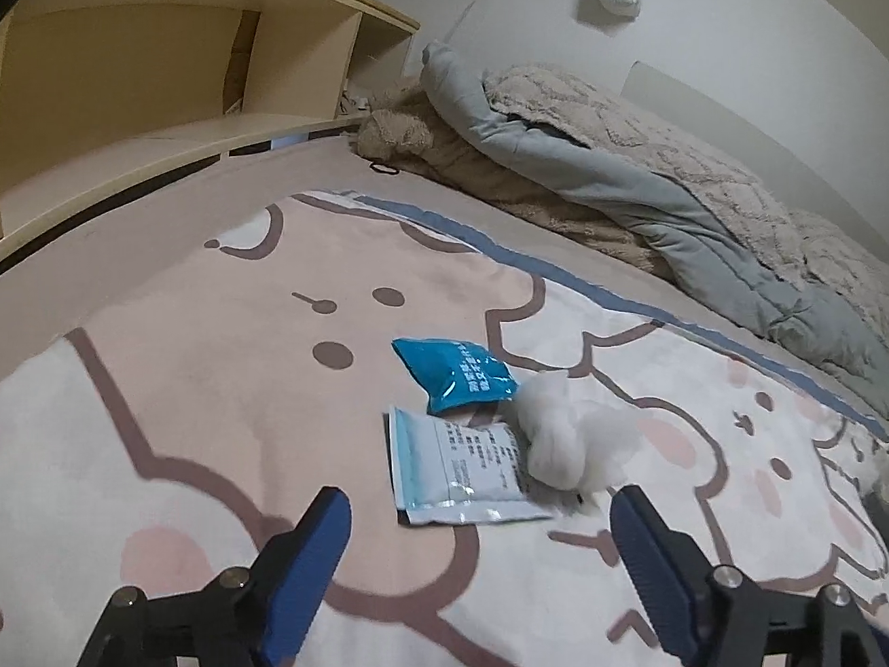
1. In an upside-down mirrored copy of this picture, flipped only top to bottom, which half holds the white tissue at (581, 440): right or left?
Right.
2. If the white tissue were pushed to the right in the image, would it end up nearer the photo's centre?
No.
